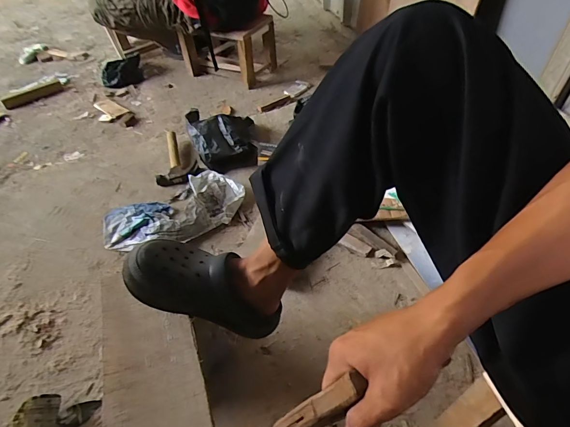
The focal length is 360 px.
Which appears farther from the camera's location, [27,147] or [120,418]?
[27,147]

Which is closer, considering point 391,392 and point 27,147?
point 391,392

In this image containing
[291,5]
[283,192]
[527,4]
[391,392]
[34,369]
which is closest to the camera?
[391,392]

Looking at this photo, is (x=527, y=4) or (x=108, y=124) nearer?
(x=527, y=4)

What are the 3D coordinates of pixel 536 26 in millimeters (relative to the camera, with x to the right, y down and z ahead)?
(633, -469, 897)

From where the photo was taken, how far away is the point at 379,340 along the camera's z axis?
0.27m

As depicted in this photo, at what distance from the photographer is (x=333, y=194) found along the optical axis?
1.435ft

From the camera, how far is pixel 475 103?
32.1 centimetres

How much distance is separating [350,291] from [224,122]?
1.983 ft

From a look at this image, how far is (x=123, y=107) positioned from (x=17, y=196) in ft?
1.63

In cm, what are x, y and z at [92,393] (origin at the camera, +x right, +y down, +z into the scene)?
(-35.9, 33.5, 66.5)

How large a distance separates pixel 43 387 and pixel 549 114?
886 millimetres

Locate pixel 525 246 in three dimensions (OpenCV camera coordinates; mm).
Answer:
(184, 25, 272)

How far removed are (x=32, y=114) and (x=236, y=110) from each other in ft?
2.62

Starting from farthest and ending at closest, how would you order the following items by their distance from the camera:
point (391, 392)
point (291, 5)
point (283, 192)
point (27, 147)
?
point (291, 5) → point (27, 147) → point (283, 192) → point (391, 392)

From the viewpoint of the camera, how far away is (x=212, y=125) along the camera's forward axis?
3.363 ft

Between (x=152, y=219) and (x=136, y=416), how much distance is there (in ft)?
1.55

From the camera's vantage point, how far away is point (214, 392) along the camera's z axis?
25.10 inches

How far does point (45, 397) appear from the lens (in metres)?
0.63

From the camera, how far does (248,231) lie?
0.90 metres

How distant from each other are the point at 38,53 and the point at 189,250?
1641 mm

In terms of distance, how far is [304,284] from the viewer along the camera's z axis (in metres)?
0.79

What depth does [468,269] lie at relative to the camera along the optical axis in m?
0.28
